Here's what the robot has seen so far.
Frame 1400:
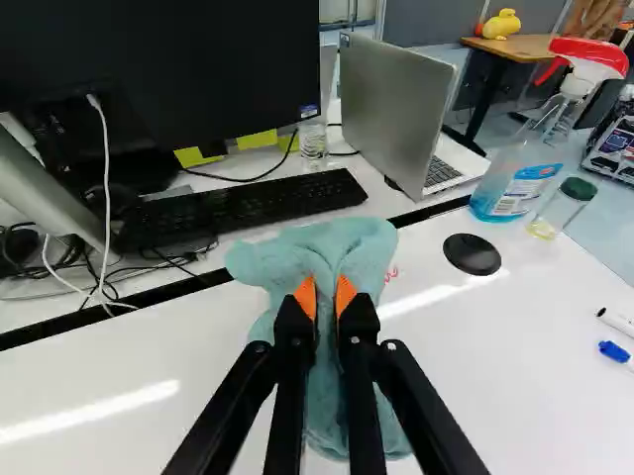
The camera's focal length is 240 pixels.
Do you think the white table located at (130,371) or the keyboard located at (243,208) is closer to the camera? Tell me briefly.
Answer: The white table is nearer the lens.
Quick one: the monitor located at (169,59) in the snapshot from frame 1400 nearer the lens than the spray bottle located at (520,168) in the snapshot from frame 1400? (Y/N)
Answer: Y
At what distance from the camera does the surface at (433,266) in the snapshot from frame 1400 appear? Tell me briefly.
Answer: I'd estimate 384 mm.
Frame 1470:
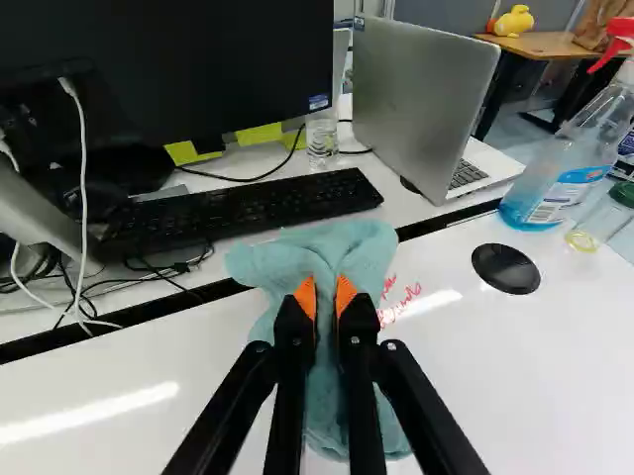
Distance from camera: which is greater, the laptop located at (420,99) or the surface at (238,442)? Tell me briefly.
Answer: The laptop located at (420,99) sits farther back.
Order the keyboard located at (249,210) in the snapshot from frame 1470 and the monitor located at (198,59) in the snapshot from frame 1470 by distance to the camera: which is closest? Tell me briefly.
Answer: The monitor, by the look of it.
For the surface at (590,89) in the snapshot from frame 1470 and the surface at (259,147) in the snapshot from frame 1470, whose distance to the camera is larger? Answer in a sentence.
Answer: I think the surface at (590,89) in the snapshot from frame 1470.
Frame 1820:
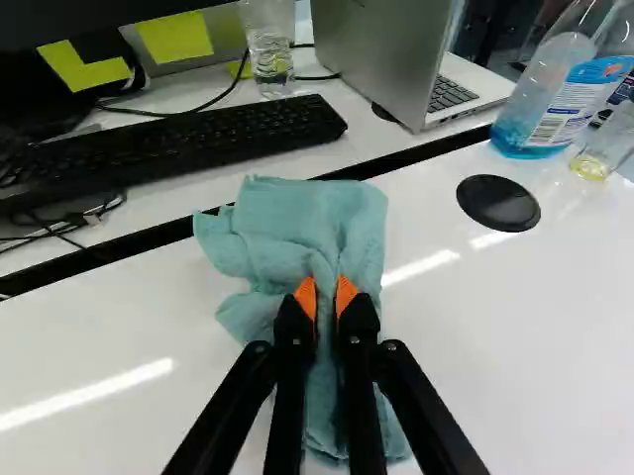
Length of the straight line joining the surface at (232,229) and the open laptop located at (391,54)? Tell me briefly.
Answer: 302 mm or so.
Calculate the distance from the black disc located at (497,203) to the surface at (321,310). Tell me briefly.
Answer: Close to 252 mm.
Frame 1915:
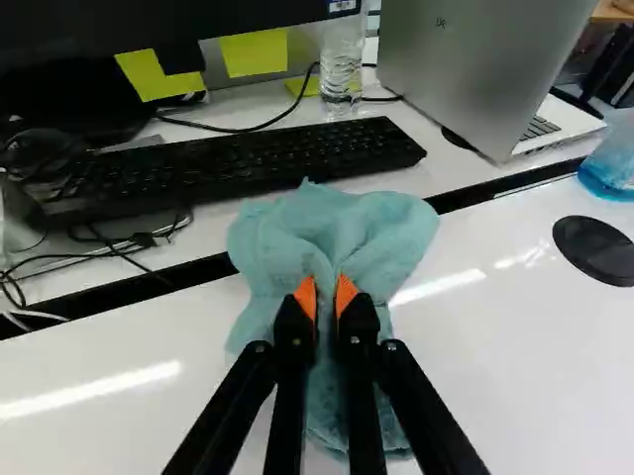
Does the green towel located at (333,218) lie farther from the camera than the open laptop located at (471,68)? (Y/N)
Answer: N
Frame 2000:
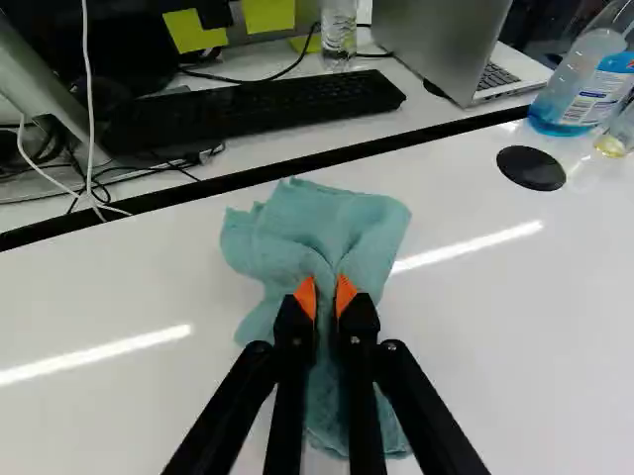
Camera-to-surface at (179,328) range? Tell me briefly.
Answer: The camera is 221 mm from the surface at (179,328).
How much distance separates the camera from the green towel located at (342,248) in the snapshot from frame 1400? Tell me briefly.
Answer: Roughly 178 mm from the viewpoint.
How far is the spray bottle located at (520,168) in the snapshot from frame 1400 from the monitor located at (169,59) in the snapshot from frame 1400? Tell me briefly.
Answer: Roughly 510 mm.
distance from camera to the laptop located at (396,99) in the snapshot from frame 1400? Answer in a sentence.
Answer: The laptop located at (396,99) in the snapshot from frame 1400 sits about 406 mm away.
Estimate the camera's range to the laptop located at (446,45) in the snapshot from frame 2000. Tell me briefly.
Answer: Maybe 359 mm.
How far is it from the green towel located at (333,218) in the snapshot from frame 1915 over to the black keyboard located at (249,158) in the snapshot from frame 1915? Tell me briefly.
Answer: It comes to 156 mm.
